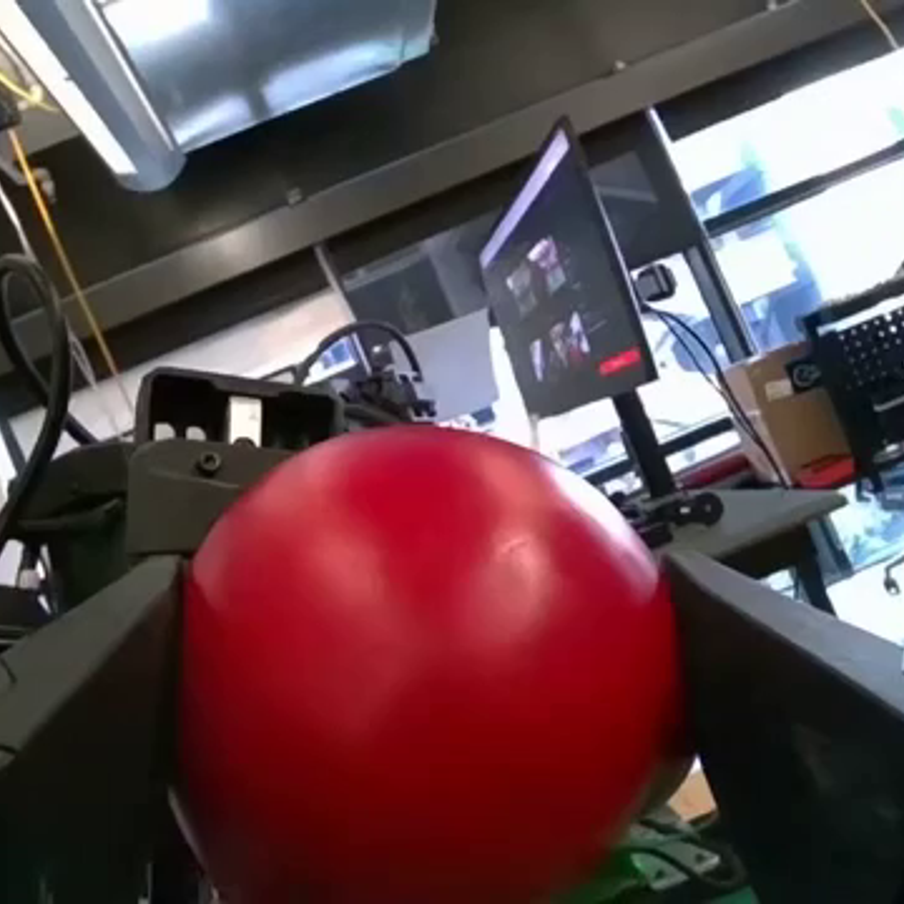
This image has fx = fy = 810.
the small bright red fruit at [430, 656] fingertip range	2.5 cm
